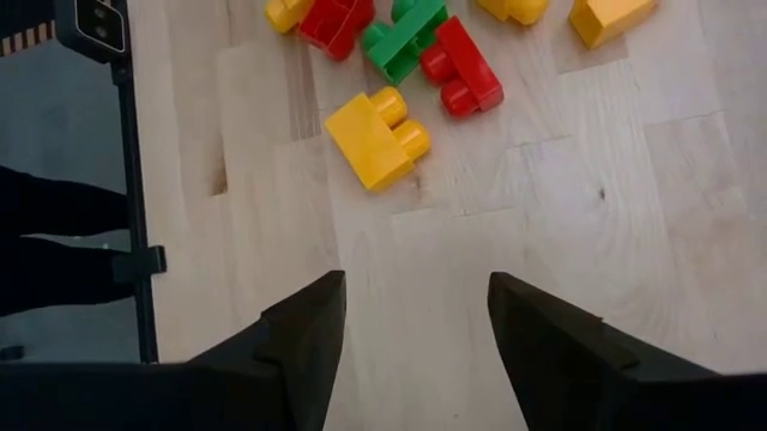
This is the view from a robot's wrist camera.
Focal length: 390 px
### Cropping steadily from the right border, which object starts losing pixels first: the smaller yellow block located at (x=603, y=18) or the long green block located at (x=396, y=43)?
the smaller yellow block

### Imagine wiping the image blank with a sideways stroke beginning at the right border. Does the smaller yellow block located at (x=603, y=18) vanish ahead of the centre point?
yes

